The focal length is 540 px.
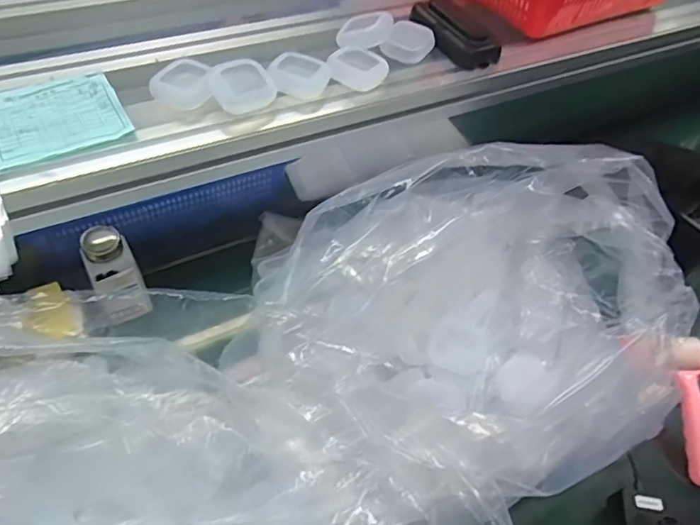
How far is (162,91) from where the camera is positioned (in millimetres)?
462

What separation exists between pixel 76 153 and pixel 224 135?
12.0cm

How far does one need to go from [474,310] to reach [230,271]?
0.431 m

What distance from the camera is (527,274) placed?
0.601 metres

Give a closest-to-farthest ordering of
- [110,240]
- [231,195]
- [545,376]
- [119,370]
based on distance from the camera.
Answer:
[119,370] → [545,376] → [110,240] → [231,195]

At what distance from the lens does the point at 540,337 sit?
0.544 meters

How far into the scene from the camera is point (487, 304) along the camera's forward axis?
54.1 cm

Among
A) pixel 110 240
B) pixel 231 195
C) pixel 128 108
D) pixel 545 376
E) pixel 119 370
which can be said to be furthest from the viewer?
pixel 231 195

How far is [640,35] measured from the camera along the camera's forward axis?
2.154 feet

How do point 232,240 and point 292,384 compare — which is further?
point 232,240

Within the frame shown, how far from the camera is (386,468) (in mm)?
391

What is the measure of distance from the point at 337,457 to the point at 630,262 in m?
0.334

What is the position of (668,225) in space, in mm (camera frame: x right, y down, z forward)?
(302, -35, 516)

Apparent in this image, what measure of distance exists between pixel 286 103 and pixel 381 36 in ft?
0.411

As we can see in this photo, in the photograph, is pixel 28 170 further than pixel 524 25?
No

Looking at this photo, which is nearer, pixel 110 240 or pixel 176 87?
pixel 176 87

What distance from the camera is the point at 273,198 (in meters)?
0.774

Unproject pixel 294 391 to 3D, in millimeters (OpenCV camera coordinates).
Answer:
(-41, 96, 404)

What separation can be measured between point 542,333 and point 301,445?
27.6 centimetres

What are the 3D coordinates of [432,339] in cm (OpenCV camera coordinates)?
(8.1, 7.6, 53.4)

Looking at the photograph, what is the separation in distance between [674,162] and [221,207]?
0.774 metres

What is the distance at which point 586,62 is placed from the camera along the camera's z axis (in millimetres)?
694

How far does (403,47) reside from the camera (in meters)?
0.542
